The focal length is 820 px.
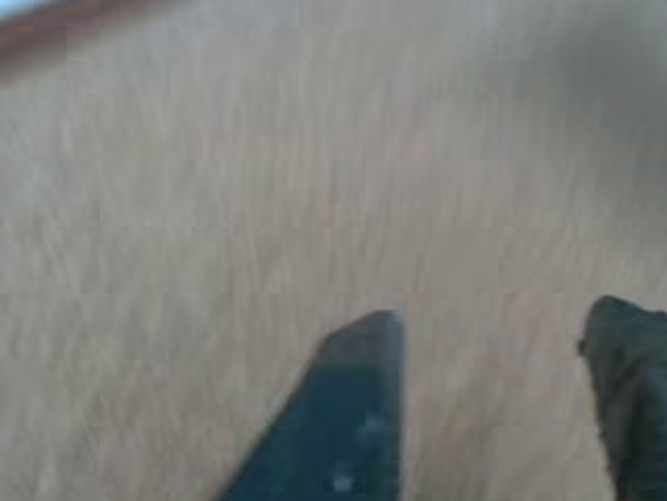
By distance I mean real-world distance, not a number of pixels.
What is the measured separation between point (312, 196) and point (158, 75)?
0.055 m

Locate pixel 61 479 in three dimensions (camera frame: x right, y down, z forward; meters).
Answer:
(-0.043, 0.037, 0.135)

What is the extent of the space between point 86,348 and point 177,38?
10.4 cm

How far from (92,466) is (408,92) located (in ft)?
0.444

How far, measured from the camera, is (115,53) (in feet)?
0.709

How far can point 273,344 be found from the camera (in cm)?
16.1

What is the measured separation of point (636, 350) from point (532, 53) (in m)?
0.197

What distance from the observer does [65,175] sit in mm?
183

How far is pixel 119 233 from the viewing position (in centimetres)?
17.4

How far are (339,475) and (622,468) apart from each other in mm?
31

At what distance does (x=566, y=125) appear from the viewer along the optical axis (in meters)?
0.232

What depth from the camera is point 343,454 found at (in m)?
0.071

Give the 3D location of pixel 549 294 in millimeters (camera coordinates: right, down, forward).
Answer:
(50, 10, 183)

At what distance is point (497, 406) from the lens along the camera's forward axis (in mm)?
159

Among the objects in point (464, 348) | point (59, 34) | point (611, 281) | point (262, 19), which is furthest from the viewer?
point (262, 19)

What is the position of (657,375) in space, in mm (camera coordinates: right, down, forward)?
(30, 12, 74)

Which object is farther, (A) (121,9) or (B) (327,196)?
(A) (121,9)

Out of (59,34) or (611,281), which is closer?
(611,281)

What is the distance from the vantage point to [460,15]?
0.265 metres

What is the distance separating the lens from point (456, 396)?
159 mm

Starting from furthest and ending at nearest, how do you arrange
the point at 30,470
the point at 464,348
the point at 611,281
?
the point at 611,281
the point at 464,348
the point at 30,470

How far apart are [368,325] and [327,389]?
1.8 centimetres

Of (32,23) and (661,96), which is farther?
(661,96)
